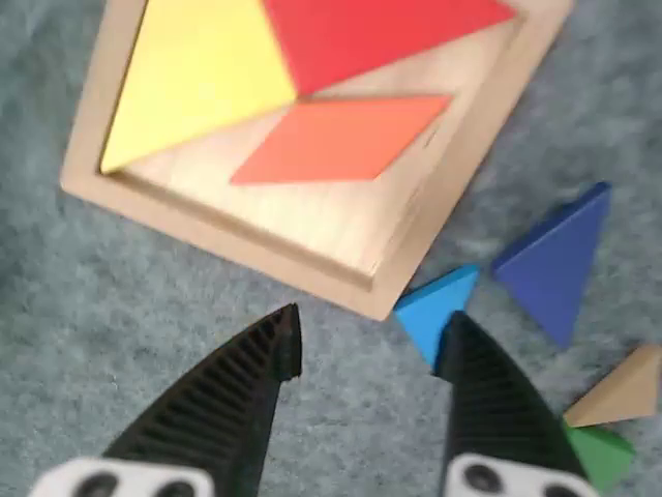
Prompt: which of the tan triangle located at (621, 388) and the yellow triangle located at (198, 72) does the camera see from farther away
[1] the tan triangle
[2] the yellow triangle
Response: 1

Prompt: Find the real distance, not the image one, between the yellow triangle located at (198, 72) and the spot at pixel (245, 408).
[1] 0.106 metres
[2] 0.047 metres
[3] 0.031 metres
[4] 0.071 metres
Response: 1

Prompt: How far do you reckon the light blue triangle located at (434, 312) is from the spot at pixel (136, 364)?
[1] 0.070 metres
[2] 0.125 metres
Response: 2

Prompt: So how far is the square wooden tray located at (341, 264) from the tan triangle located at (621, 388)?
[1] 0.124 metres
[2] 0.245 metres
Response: 1

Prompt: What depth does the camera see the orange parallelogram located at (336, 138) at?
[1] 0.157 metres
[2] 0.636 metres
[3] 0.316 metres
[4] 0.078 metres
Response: 1

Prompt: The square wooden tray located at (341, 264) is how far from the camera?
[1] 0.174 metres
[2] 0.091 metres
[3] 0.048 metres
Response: 1

